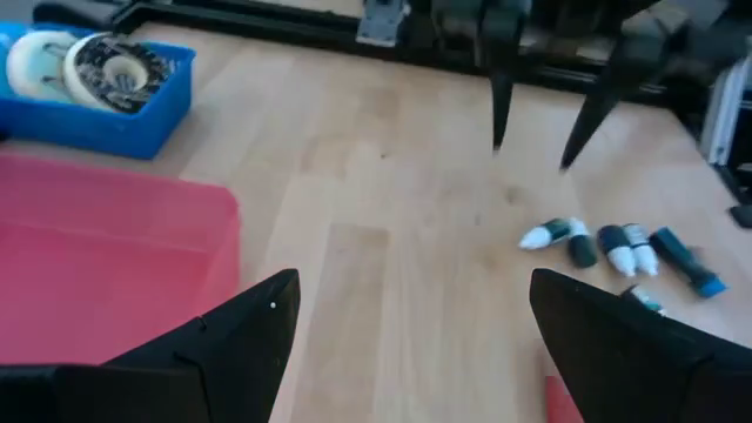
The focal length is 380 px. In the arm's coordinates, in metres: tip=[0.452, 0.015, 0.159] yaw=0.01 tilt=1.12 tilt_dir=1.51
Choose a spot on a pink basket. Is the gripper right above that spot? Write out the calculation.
Pink basket: pixel (119, 239)
Spot straight below the gripper: below the picture
Gap right in the picture ~ -0.188 m
Gap up in the picture ~ 0.122 m
Picture right, in the arm's axes = (cos(yaw), sin(yaw)) = (cos(0.01), sin(0.01)) = (1.000, 0.010)
Picture up, in the arm's axes = (-sin(yaw), cos(yaw)) = (-0.010, 1.000)
Move = gap right * picture right + gap up * picture up = -0.188 * (1.000, 0.010) + 0.122 * (-0.010, 1.000) = (-0.189, 0.120) m
Target = tip + move = (0.452, 0.015) + (-0.189, 0.120) = (0.263, 0.135) m
Distance to move = sqrt((-0.189)**2 + 0.120**2) = 0.224 m
Lined up (within 0.02 m)? 0.224 >= 0.02, so no
